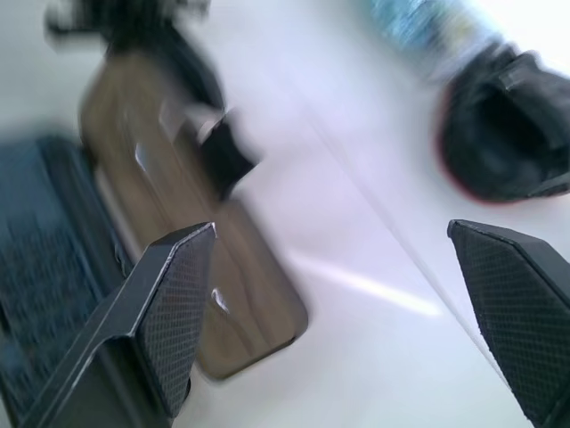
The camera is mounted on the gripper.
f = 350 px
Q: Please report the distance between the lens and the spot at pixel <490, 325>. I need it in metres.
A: 0.081 m.
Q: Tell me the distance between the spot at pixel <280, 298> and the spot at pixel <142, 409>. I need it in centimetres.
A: 18.3 cm.
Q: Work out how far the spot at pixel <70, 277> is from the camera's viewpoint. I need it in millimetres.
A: 202 mm.
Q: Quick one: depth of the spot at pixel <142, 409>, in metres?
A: 0.062 m.
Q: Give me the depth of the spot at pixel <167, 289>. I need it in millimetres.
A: 67 mm.
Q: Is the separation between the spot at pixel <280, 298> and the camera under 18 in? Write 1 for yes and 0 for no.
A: 1
